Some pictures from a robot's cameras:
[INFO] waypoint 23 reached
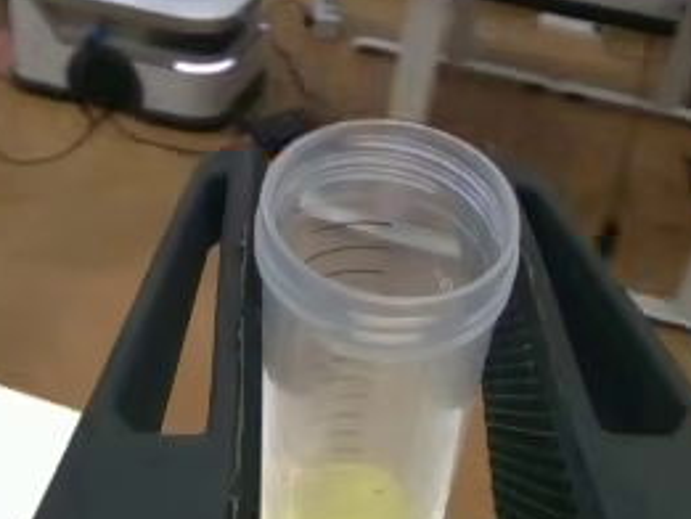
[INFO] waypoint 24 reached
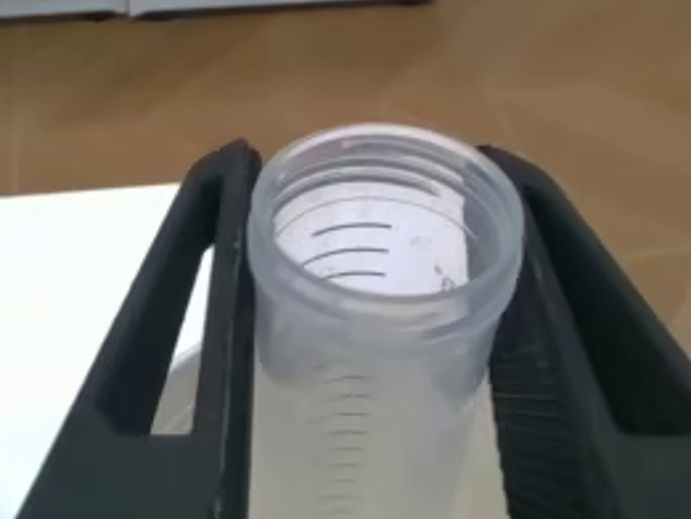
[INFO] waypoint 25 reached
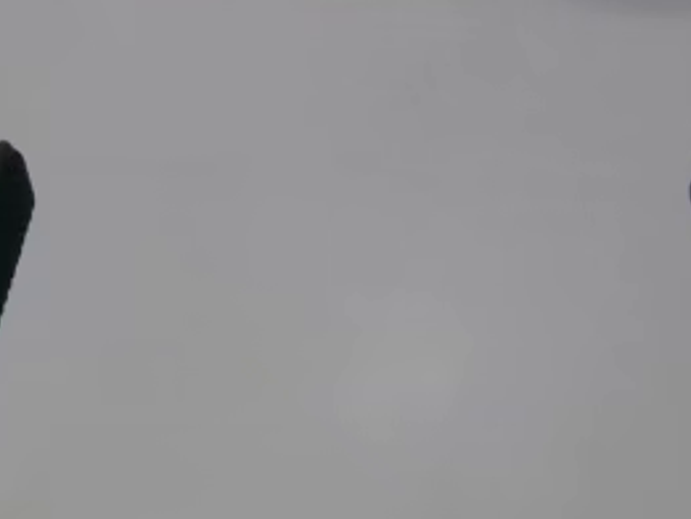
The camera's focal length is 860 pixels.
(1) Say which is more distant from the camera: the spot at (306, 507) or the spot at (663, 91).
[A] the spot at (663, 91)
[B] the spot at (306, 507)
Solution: [A] the spot at (663, 91)
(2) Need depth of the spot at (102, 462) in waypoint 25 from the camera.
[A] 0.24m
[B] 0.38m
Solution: [A] 0.24m
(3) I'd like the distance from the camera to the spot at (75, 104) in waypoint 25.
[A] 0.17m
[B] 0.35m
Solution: [B] 0.35m
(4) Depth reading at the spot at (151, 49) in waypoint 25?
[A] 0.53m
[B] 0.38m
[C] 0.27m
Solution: [B] 0.38m
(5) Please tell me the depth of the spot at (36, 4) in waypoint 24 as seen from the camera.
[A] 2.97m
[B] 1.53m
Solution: [B] 1.53m
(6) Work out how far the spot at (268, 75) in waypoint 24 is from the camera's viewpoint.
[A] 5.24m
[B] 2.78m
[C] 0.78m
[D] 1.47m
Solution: [D] 1.47m
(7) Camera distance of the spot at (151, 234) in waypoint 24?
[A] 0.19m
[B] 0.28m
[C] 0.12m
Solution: [B] 0.28m
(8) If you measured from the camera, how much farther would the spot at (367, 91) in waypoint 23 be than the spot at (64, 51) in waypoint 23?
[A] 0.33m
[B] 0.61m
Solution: [A] 0.33m
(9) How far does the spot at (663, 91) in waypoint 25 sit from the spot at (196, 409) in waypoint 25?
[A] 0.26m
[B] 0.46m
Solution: [A] 0.26m
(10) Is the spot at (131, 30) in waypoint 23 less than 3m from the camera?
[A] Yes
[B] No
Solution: [A] Yes
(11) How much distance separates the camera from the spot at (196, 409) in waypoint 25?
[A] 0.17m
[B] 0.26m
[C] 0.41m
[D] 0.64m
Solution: [B] 0.26m
